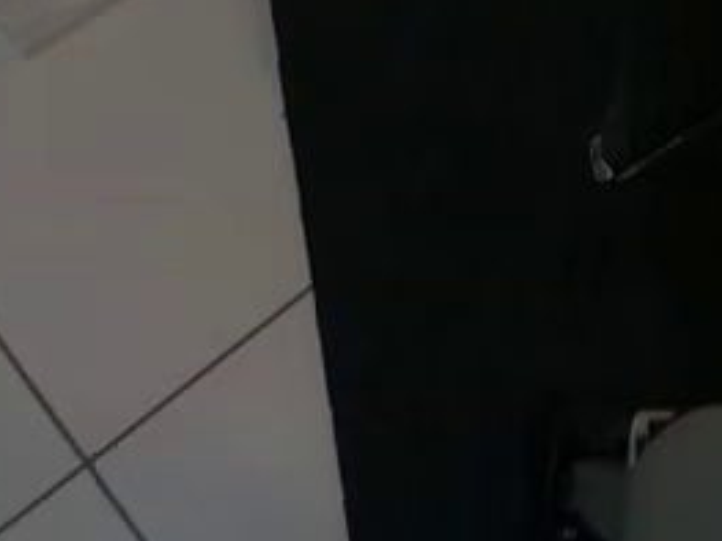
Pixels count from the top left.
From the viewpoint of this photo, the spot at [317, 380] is 61.4 centimetres away.
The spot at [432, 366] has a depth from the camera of 61.5 centimetres.
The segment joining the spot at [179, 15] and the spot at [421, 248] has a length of 21.8 centimetres.
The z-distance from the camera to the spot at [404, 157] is 65.4 centimetres.
